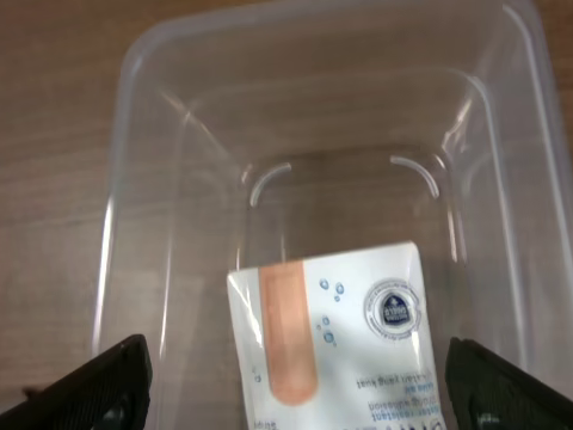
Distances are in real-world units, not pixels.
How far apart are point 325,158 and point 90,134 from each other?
157mm

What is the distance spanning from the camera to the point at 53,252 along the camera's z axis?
24.4cm

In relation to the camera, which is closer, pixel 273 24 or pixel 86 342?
pixel 273 24

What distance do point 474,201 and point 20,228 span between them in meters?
0.272

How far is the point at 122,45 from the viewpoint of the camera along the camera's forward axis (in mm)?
272

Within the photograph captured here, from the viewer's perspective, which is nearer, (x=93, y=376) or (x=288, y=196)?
(x=93, y=376)

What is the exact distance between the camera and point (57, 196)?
0.253 meters

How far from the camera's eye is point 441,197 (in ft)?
0.654

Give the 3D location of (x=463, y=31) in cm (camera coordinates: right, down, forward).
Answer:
(5.7, -5.9, 12.0)

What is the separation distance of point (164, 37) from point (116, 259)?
7.7 centimetres

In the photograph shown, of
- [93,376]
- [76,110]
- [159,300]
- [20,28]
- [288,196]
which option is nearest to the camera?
[93,376]

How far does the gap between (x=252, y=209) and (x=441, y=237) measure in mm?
103

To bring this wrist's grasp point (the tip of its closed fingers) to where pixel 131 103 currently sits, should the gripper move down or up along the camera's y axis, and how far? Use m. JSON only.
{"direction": "up", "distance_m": 0.072}

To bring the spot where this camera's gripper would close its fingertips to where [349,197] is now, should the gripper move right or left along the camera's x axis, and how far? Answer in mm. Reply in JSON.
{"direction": "right", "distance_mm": 29}

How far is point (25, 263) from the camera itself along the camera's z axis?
9.69 inches

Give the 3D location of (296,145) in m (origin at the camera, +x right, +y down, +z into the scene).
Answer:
(0.006, -0.040, 0.224)

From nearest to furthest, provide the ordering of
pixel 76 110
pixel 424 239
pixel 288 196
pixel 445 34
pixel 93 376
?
pixel 93 376 → pixel 445 34 → pixel 424 239 → pixel 288 196 → pixel 76 110

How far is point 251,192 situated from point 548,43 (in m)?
0.187

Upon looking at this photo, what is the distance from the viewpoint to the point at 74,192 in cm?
25.1

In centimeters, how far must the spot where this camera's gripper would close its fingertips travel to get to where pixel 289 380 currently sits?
5.8

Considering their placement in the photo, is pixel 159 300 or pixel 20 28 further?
pixel 20 28

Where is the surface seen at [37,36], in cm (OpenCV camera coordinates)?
(-18.2, -13.1, 29.2)

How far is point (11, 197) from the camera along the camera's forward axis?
0.261m

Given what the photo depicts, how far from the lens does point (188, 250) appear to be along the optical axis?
0.219 meters

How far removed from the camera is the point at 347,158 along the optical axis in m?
0.216

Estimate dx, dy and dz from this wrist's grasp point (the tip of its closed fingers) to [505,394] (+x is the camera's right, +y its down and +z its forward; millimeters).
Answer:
(35, -2, -27)

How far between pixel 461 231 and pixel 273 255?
9.9 centimetres
